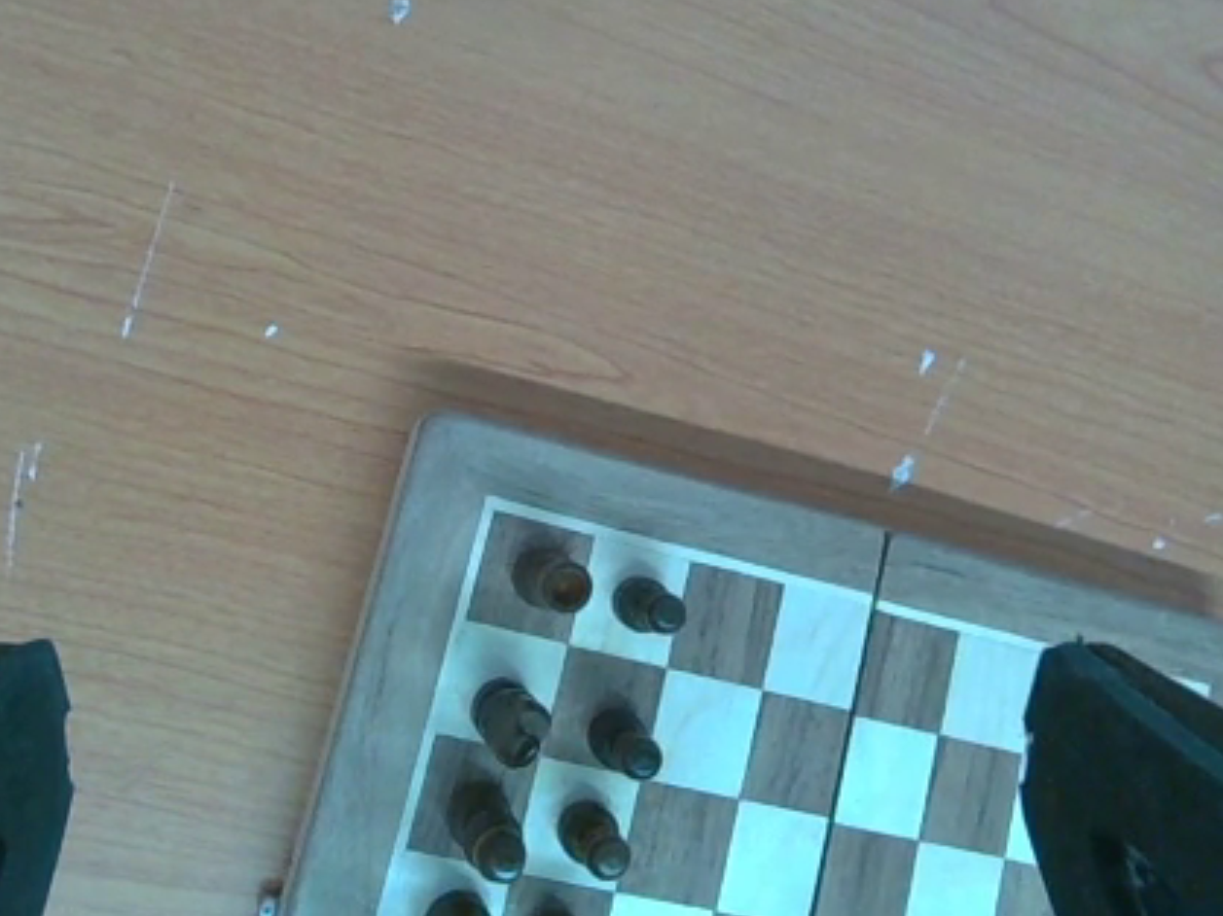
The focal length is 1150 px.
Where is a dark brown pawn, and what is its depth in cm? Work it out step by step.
Location: (588, 829)
Opposite edges: (566, 810), (626, 870)
Size in the image = √((626 − 566)² + (870 − 810)²) = 85 px
True size ≈ 2.2 cm
Depth = focal length × true size / size in the image = 1150 × 2.2 / 85 = 29.8 cm
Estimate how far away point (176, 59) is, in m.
0.337
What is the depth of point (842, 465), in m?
0.368
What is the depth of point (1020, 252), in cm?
39.2
